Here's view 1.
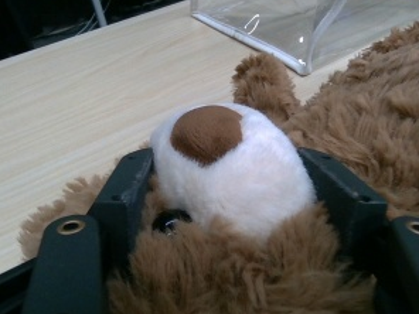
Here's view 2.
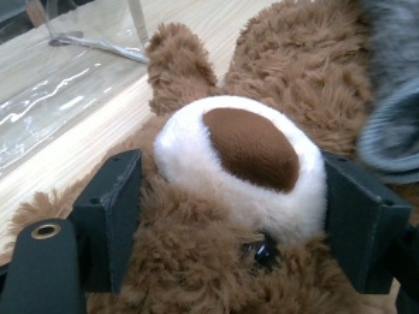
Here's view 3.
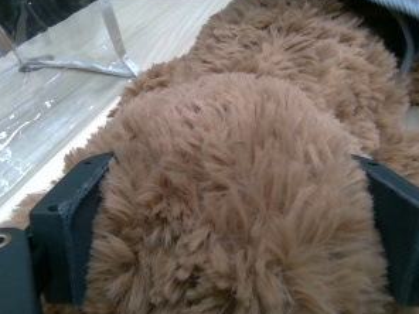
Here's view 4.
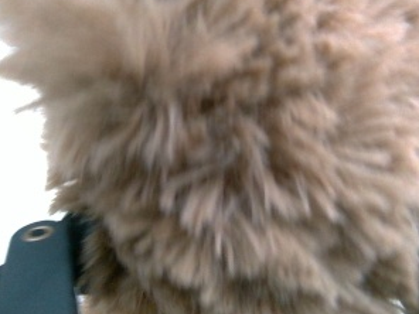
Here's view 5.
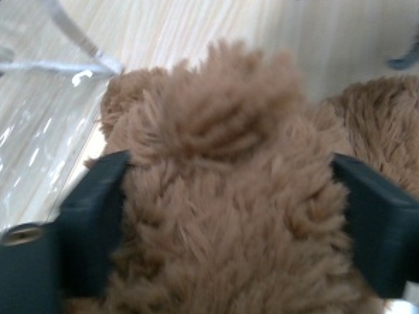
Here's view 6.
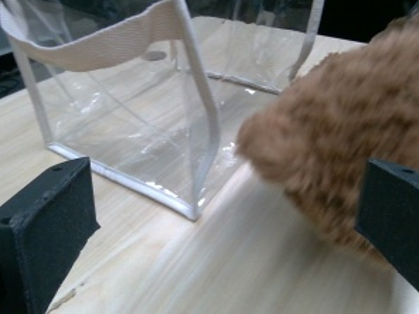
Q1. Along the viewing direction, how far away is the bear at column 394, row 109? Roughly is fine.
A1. 166mm

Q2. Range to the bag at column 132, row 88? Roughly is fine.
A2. 445mm

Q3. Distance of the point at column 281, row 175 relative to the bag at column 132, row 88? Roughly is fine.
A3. 328mm

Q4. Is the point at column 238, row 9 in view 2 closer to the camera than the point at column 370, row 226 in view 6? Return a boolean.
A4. false

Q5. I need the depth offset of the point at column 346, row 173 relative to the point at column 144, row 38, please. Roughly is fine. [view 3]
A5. -335mm

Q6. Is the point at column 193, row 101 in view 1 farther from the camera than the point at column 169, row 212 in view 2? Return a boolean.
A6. true

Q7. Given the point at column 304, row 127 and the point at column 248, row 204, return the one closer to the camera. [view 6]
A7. the point at column 304, row 127

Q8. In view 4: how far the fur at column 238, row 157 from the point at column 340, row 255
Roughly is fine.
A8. 30mm

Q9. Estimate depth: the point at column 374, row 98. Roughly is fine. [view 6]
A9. 169mm

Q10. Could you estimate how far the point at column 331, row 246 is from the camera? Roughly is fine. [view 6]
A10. 243mm

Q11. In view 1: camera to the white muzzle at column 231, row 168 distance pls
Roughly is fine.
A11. 86mm

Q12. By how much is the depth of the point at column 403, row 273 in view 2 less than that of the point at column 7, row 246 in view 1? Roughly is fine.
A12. 124mm

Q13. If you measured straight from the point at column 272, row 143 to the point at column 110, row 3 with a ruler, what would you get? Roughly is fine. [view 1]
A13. 2215mm

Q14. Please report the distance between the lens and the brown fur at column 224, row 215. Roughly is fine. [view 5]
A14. 87mm

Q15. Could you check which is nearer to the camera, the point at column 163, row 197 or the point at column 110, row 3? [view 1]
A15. the point at column 163, row 197

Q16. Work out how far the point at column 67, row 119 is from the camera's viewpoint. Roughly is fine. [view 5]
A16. 269mm

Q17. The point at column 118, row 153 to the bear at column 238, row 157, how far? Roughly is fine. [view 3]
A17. 35mm

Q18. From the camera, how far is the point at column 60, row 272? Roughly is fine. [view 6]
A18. 76mm

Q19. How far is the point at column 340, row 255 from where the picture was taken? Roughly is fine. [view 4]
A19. 66mm

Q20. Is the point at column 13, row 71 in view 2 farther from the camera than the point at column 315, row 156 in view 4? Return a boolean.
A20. true

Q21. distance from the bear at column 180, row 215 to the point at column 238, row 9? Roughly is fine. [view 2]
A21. 420mm

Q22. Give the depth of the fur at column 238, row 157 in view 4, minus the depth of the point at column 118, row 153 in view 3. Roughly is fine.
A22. -23mm

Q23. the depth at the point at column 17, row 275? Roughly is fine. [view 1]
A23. 63mm

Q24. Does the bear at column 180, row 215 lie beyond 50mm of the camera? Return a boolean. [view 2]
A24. true

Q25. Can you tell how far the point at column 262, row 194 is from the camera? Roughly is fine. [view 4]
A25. 63mm

